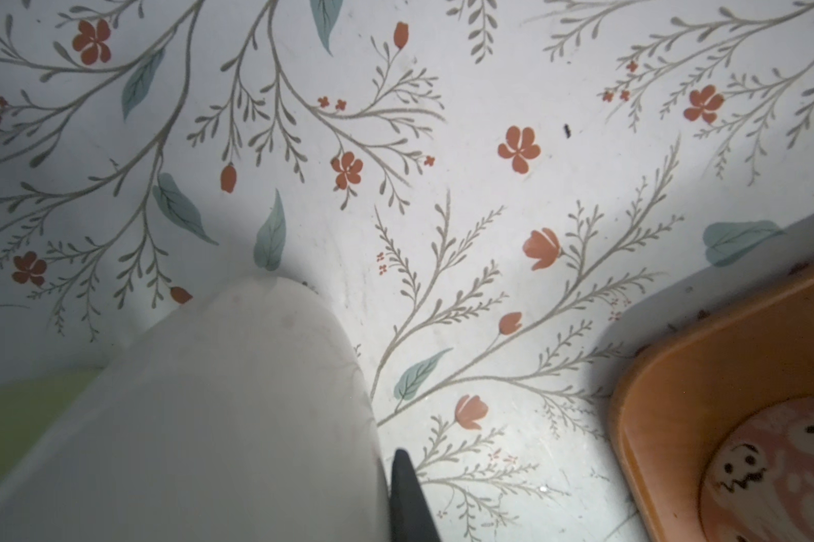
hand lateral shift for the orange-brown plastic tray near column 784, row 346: right 17.6 cm
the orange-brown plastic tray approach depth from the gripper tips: 5.5 cm
